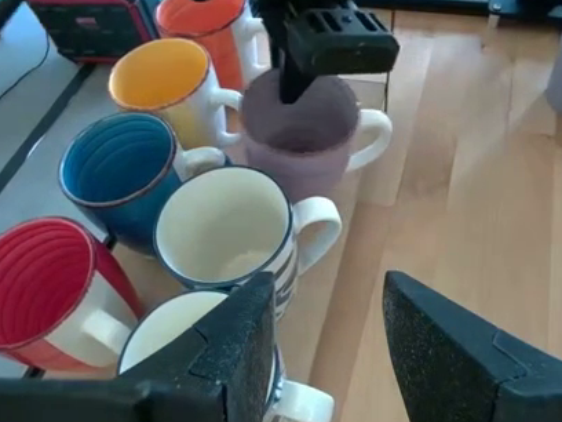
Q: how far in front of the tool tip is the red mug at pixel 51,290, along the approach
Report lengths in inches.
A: approx. 7.1 in
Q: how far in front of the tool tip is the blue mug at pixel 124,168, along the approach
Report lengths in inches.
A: approx. 9.8 in
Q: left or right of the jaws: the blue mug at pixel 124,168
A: left
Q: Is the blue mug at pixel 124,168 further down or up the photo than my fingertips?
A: up
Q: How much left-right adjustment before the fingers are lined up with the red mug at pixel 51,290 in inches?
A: 7.0 in left
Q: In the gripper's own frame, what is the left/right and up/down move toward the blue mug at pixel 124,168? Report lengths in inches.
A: 5.5 in left, 1.4 in down
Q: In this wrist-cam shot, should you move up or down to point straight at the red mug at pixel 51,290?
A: down
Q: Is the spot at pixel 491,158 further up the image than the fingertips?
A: yes
